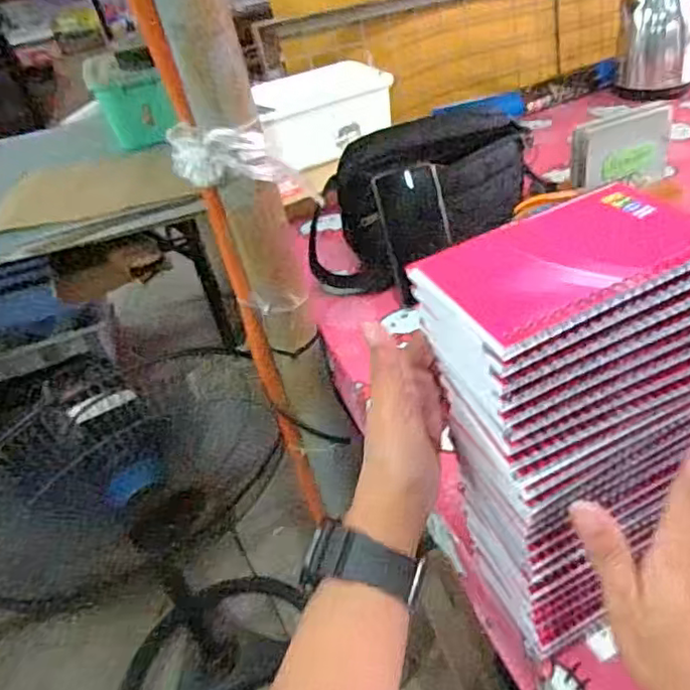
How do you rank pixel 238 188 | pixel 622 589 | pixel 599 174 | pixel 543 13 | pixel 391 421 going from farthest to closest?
pixel 543 13 → pixel 599 174 → pixel 238 188 → pixel 391 421 → pixel 622 589

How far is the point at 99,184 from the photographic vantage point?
6.286ft

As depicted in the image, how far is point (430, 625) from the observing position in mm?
1204

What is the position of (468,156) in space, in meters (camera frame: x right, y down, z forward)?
(0.157, -0.234, 0.757)

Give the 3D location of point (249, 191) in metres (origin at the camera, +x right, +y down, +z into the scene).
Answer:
(-0.089, -0.151, 0.634)

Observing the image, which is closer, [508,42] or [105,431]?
[508,42]

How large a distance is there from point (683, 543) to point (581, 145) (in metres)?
0.664

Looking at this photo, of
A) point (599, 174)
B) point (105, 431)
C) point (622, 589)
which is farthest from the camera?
point (105, 431)

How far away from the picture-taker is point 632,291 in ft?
0.846

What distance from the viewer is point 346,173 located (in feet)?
2.506

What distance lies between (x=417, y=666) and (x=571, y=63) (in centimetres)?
128.9

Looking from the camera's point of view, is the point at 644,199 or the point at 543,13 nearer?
the point at 644,199

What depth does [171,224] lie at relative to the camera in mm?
1722

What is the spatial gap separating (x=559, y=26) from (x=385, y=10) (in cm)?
40.2

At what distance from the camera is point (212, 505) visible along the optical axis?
58.18 inches

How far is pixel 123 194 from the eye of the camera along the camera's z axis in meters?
1.967

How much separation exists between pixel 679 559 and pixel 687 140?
939 mm

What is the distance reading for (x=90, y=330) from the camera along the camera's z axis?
1.925m

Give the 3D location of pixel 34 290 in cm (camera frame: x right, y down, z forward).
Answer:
(-79.3, -14.7, 178.4)

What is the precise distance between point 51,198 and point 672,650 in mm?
1890

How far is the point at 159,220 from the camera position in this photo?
67.32 inches

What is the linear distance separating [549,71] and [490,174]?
72.0cm

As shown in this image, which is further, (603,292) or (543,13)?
(543,13)
